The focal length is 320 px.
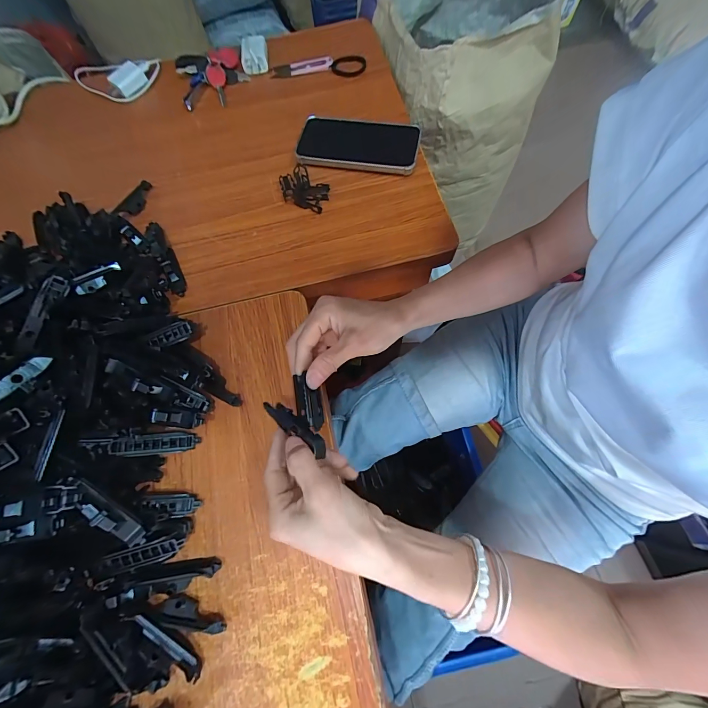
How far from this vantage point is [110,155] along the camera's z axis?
0.513 metres

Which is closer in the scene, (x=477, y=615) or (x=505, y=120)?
(x=477, y=615)

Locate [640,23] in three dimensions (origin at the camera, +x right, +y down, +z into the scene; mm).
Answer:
(1058, -1222, 1165)

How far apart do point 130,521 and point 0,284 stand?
12.31 inches

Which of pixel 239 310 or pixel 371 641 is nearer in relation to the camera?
pixel 371 641

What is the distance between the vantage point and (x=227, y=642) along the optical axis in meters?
0.286

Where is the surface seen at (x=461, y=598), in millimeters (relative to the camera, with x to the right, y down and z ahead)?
(75, 171, 228)

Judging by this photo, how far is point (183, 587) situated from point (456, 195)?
2.527 ft

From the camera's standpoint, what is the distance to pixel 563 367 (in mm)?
338

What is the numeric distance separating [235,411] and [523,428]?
0.357 meters

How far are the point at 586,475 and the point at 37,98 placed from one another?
1020 mm

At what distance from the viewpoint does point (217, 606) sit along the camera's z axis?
0.293 metres

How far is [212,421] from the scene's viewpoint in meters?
0.345

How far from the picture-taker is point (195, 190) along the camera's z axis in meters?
0.450

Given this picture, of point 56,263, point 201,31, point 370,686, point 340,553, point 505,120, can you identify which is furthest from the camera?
point 201,31

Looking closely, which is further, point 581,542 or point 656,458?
point 581,542

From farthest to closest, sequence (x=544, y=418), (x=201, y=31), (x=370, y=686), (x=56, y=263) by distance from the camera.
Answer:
(x=201, y=31) > (x=56, y=263) > (x=544, y=418) > (x=370, y=686)

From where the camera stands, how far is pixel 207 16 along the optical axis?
55.35 inches

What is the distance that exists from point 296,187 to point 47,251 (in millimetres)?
329

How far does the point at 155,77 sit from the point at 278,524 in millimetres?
716

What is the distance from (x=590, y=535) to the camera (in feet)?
1.245

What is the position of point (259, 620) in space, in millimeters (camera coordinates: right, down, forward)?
(-83, 235, 288)

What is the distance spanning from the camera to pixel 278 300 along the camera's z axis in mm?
384
